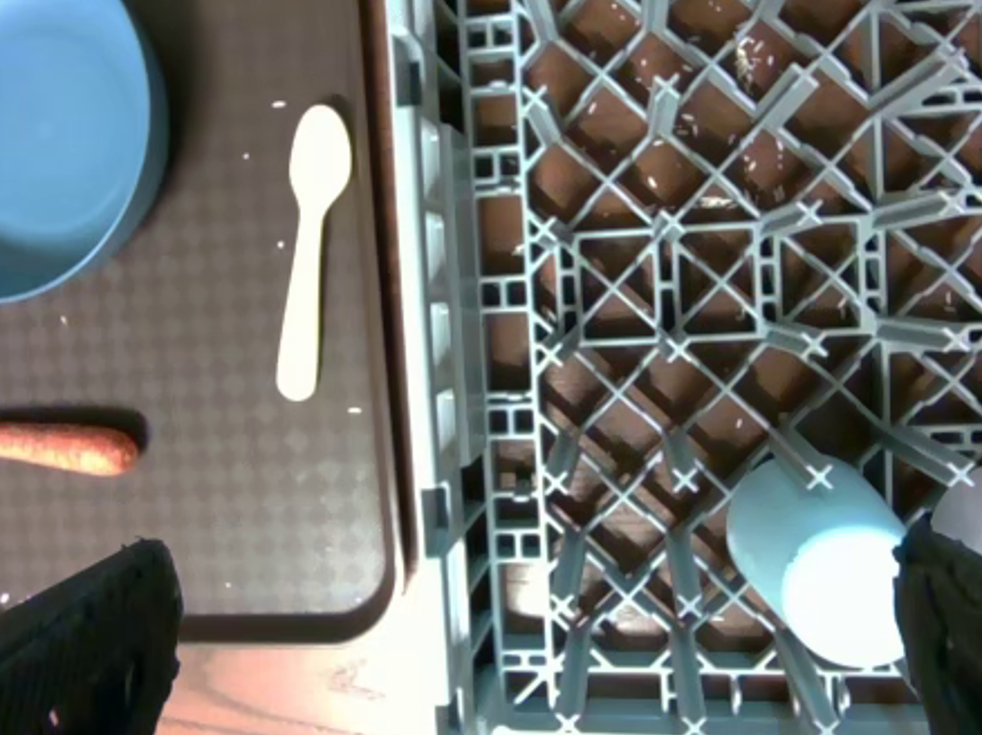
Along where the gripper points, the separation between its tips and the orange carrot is 27.2 centimeters.
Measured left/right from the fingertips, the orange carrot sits 25.1 centimeters left.
